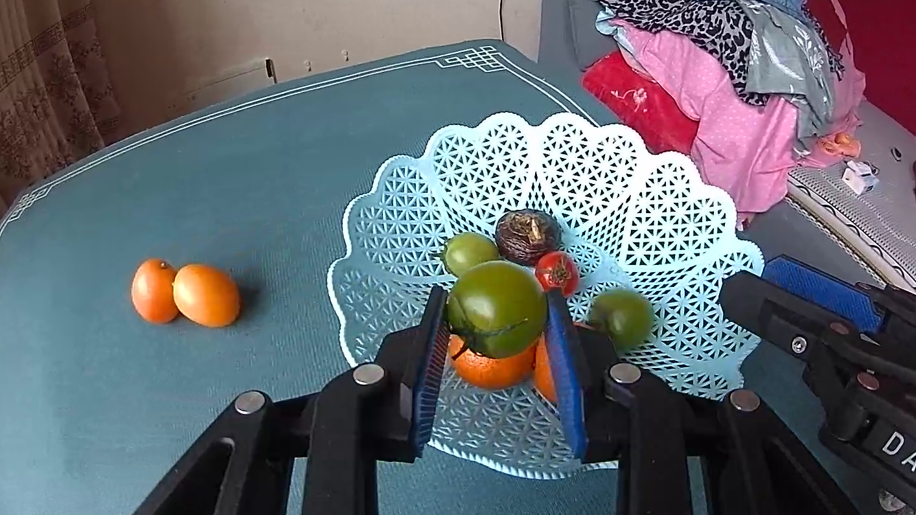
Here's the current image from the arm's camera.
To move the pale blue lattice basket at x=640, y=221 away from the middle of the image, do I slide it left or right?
right

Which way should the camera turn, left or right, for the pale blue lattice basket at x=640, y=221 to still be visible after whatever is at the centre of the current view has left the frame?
right

